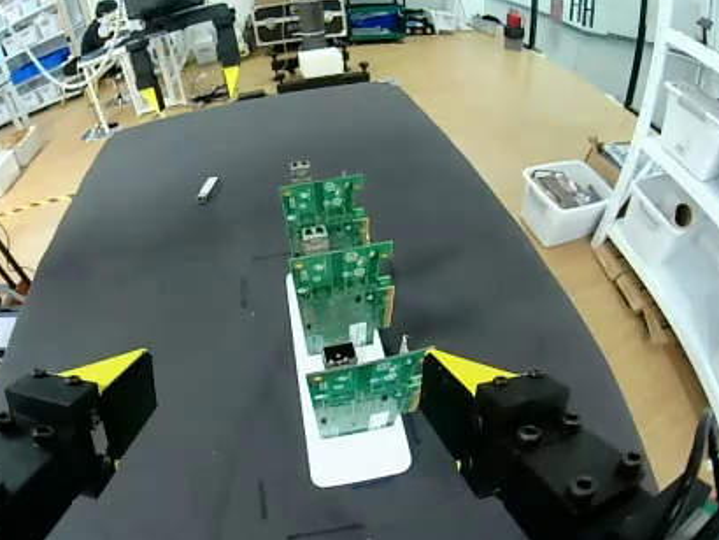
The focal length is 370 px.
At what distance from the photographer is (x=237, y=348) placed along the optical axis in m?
0.343

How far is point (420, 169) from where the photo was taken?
1.733ft

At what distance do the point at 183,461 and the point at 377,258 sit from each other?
237 millimetres

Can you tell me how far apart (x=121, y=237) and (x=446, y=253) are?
1.451ft

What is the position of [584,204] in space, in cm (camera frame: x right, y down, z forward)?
(97.3, -24.4, 135.7)

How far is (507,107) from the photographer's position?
2.303 meters

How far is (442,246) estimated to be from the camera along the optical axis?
16.75 inches

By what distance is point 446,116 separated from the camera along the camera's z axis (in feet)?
7.228

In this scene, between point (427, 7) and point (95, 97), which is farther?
point (427, 7)

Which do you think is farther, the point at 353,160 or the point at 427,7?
the point at 427,7

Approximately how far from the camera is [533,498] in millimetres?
55

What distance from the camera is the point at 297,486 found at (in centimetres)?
25.6

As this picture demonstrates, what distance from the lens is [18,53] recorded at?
228.2 cm

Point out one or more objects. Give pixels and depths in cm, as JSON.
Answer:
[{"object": "module", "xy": [209, 190], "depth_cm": 50.5}]

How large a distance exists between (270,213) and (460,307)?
27.1cm

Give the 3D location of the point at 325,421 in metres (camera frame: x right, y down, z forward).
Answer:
(-0.019, 0.098, 0.223)

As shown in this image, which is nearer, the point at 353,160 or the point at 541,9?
the point at 353,160

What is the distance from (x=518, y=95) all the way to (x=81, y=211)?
112.86 inches
